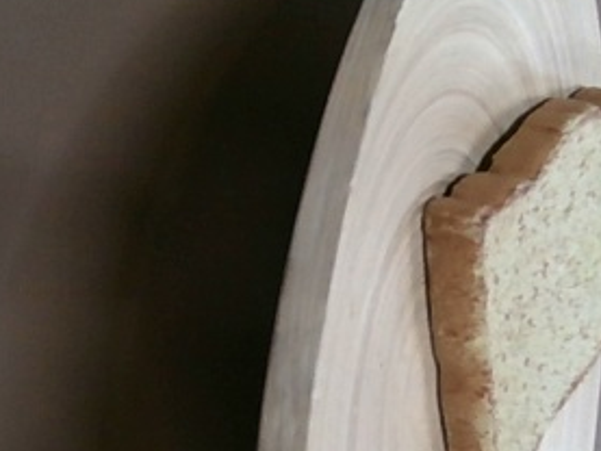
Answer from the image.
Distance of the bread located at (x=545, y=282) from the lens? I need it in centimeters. Roughly 26.8 cm.
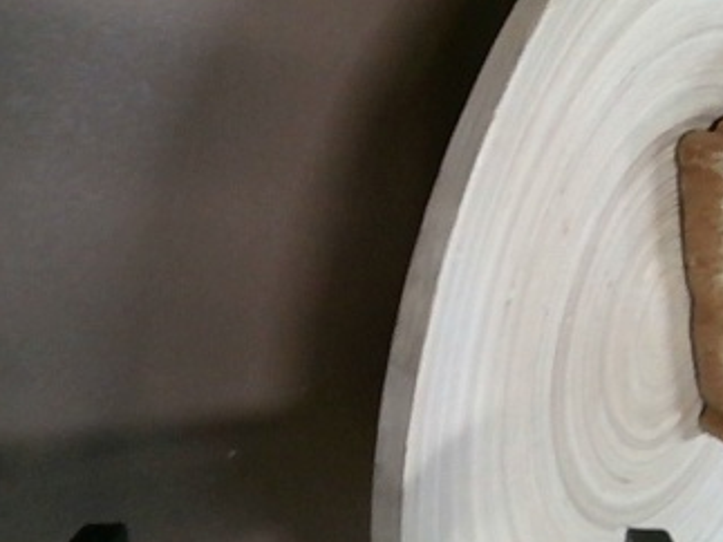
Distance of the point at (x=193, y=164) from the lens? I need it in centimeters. Roughly 16.5 cm.
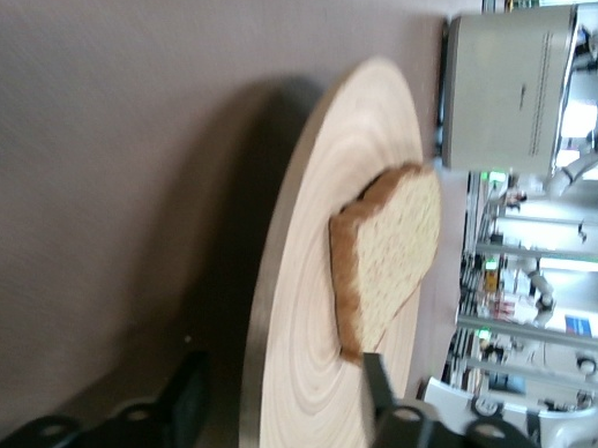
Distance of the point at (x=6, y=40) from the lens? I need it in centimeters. Roughly 10.7 cm.
